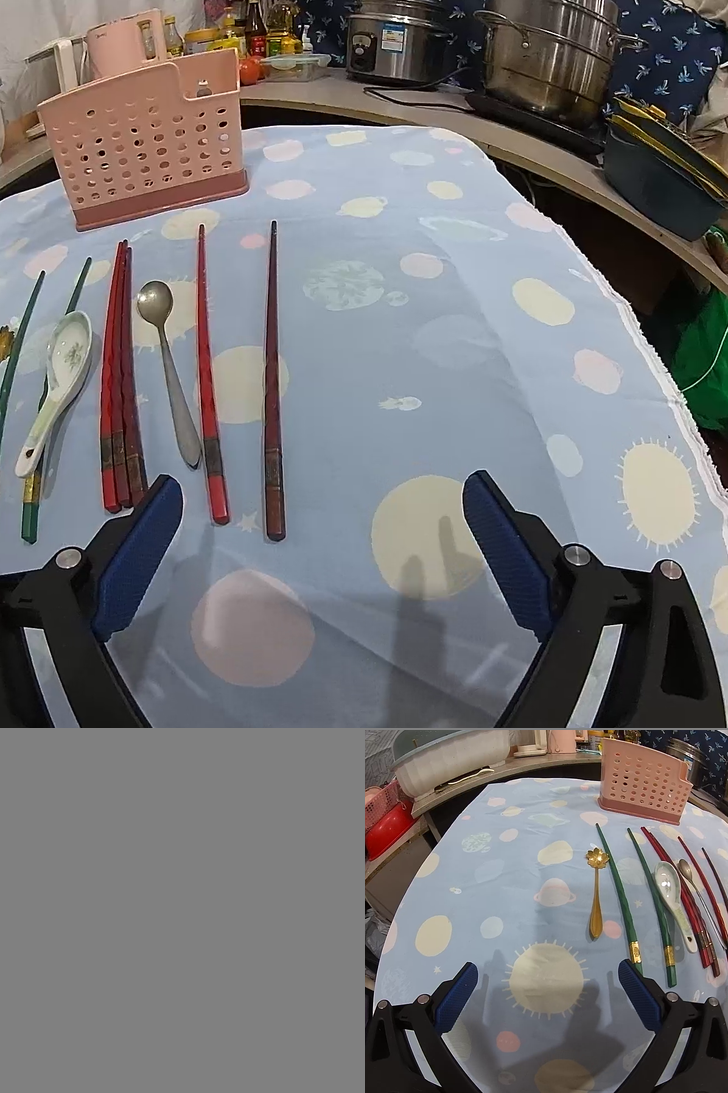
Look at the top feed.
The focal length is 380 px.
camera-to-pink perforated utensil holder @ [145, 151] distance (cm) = 25.2
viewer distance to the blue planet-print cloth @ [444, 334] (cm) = 21.3
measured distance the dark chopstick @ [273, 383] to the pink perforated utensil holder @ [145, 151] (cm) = 25.3
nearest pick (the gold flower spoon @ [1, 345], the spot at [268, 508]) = spot at [268, 508]
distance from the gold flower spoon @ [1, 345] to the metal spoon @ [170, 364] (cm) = 15.8
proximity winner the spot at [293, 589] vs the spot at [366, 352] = spot at [293, 589]
